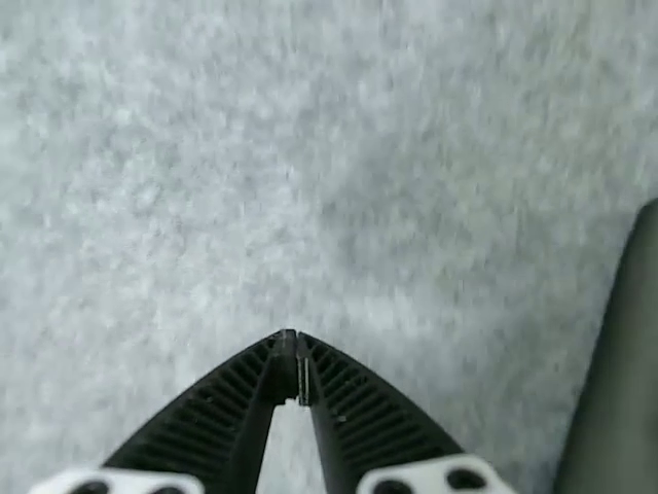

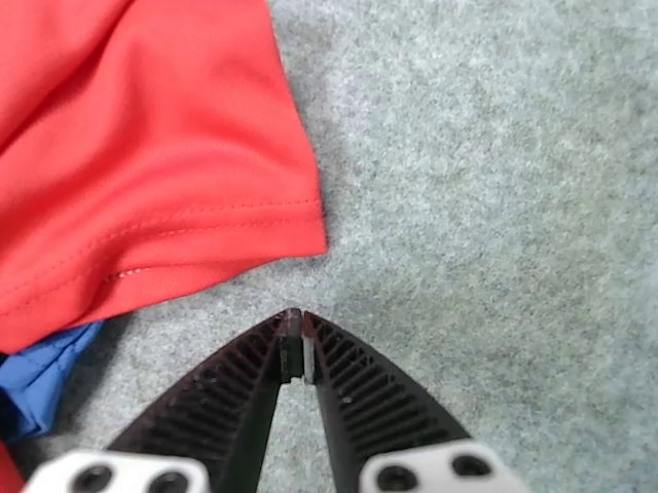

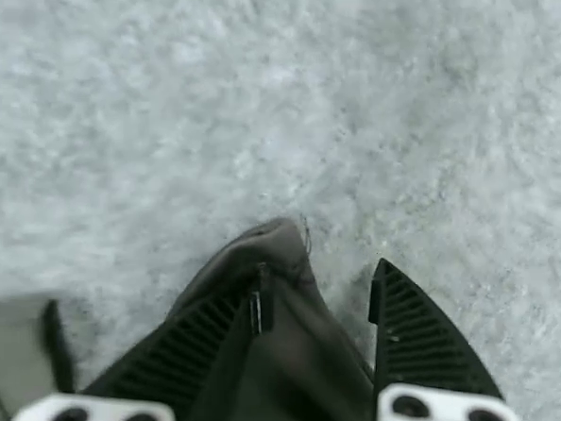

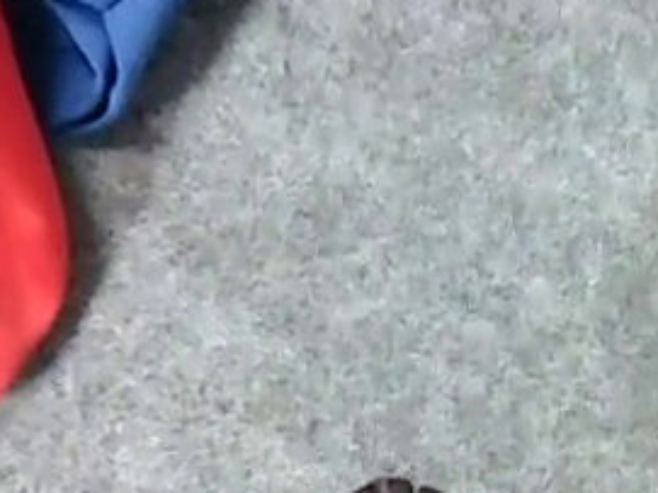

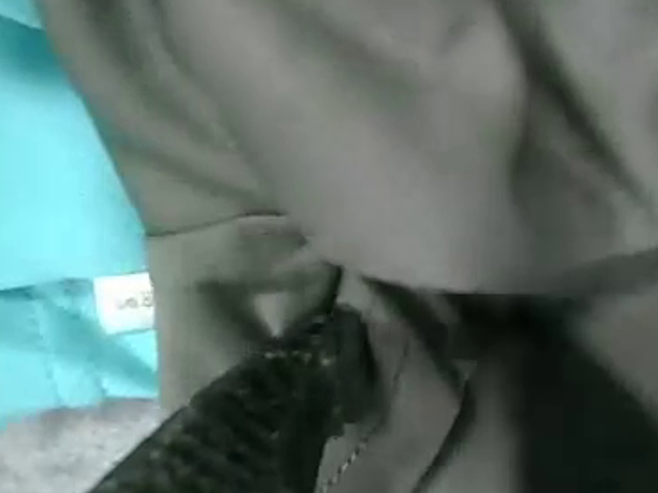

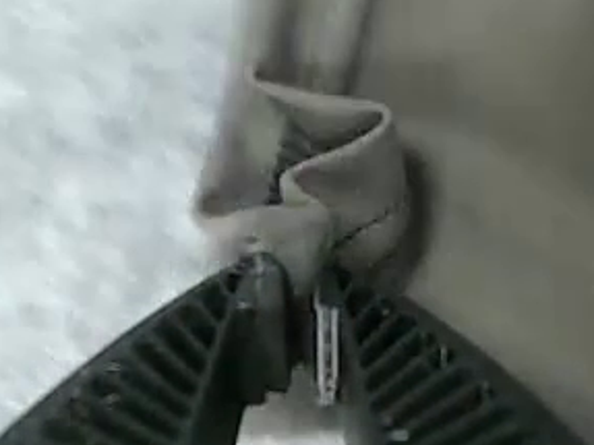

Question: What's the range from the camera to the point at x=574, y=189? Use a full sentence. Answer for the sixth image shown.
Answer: From the lens, the point at x=574, y=189 is about 0.15 m away.

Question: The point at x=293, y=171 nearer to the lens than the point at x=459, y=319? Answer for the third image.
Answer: Yep.

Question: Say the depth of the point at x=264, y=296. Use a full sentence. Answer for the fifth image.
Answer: The camera is separated from the point at x=264, y=296 by 0.14 m.

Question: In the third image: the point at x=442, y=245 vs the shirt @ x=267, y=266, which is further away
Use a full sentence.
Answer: Looking at the point at x=442, y=245 and the shirt @ x=267, y=266, the one further back is the point at x=442, y=245.

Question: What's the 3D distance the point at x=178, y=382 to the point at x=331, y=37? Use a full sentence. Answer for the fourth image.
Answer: The distance from the point at x=178, y=382 to the point at x=331, y=37 is 0.06 m.

